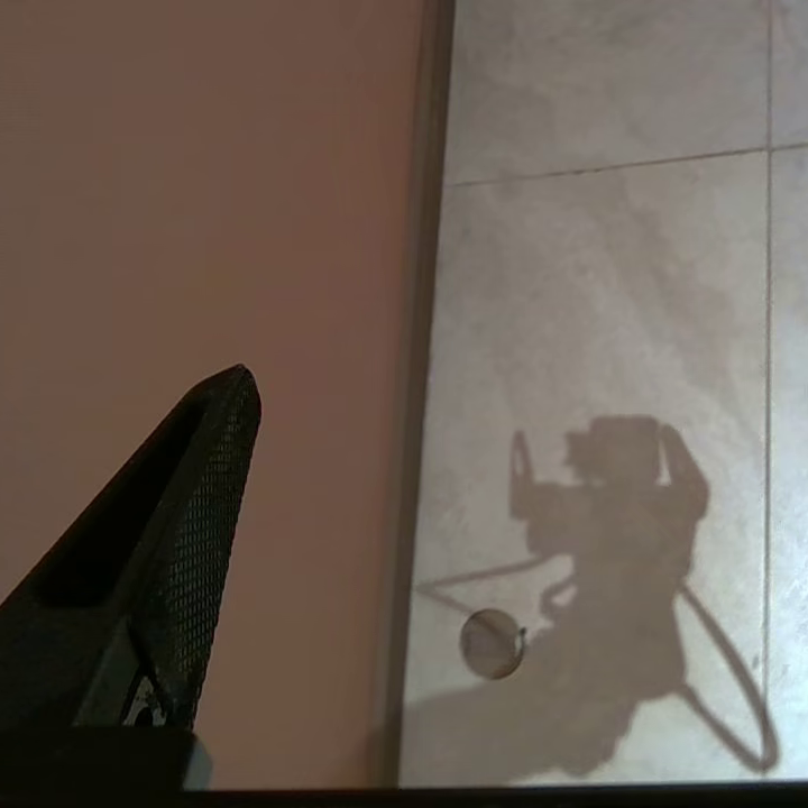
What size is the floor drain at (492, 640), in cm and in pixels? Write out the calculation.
True size: about 6.1 cm
Edge pixels: (492, 609), (492, 678)
Size in the image = 678 - 609 = 69 px
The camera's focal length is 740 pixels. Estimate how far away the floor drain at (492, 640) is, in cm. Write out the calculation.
Distance from the camera = focal length * true size / size in the image = 740 * 6.1 / 69 = 65.4 cm
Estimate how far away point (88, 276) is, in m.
0.384
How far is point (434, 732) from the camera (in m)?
0.678
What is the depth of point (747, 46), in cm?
64.8
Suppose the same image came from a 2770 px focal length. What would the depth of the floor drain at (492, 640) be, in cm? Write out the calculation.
Distance from the camera = focal length * true size / size in the image = 2770 * 6.1 / 69 = 244.9 cm
